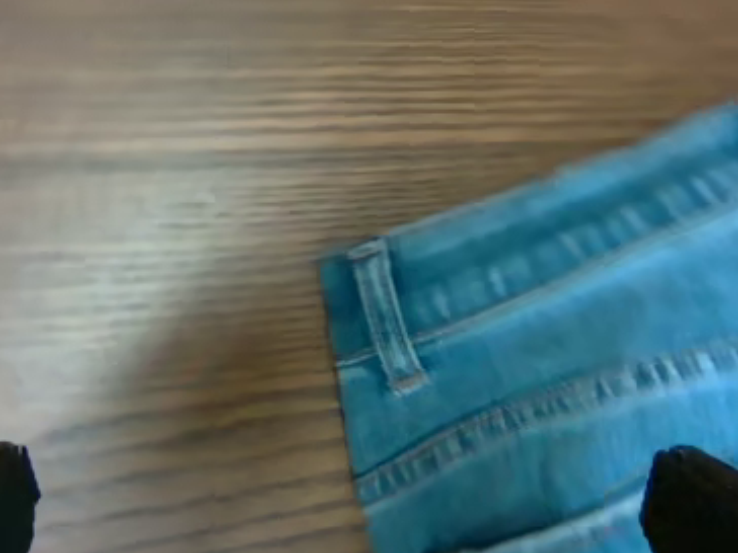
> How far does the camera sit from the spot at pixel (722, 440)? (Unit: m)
0.208 m.
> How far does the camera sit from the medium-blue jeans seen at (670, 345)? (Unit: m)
0.209 m.
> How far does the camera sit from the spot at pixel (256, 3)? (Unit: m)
0.232 m.
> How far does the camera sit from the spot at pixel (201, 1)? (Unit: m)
0.227 m.
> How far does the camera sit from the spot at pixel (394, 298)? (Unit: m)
0.219 m.
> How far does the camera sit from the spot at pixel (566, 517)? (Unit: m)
0.213 m.
